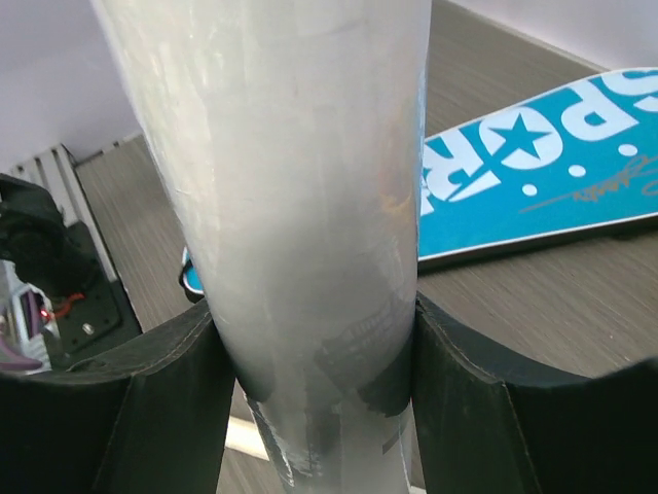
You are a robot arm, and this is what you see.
Point (340, 350) has a depth from the camera of 9.2 cm.
Point (364, 321) appears at a camera distance of 9.1 cm.
Point (161, 379) and point (627, 108) are 61.9 cm apart.
Point (210, 296) lies at roughly 9.5 cm from the camera.
The actual distance between point (618, 203) and point (340, 350) is close to 45.2 cm.
The distance between the camera and point (627, 108) comes out to 50.0 cm.
The straight-line distance between point (360, 426) and point (364, 321) is 3.8 cm.
